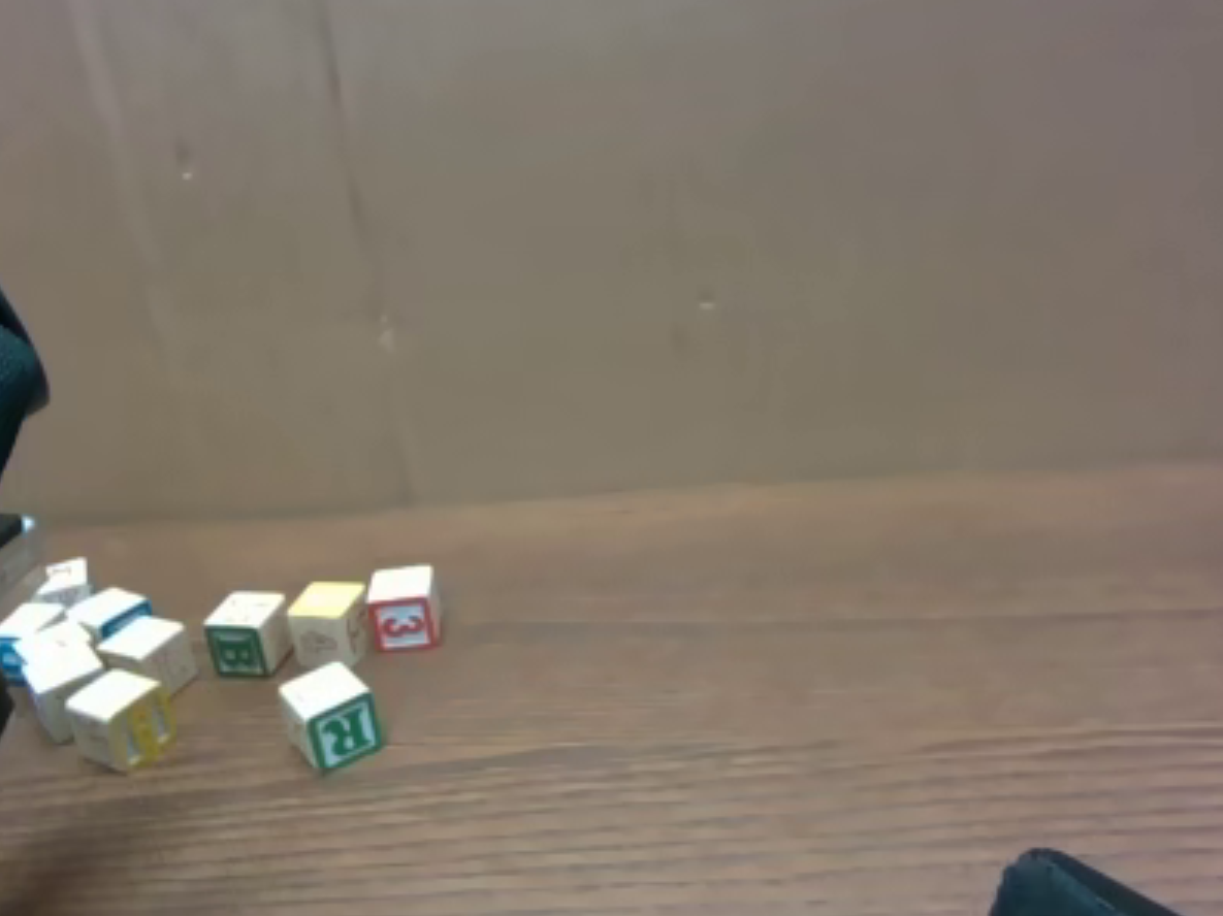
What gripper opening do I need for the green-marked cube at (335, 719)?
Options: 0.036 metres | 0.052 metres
0.036 metres
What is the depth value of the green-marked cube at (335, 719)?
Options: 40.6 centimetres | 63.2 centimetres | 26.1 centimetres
40.6 centimetres
